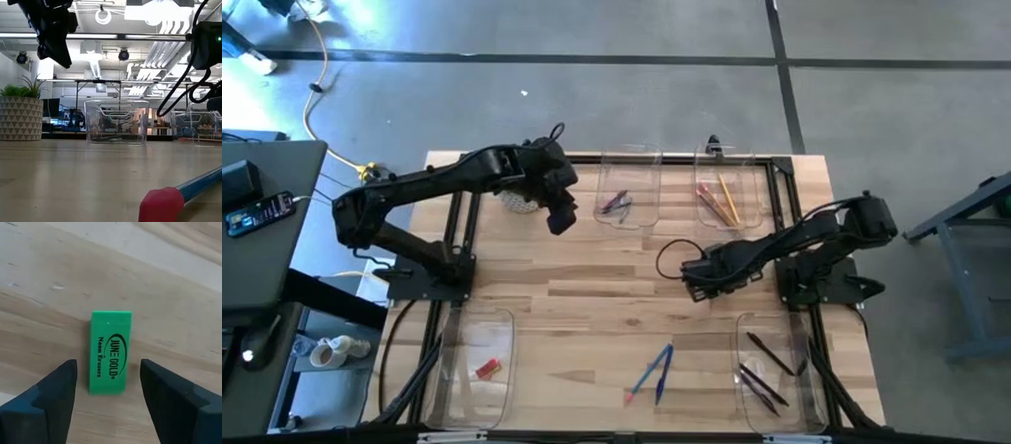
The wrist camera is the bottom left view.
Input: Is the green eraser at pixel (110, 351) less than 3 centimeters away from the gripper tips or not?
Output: yes
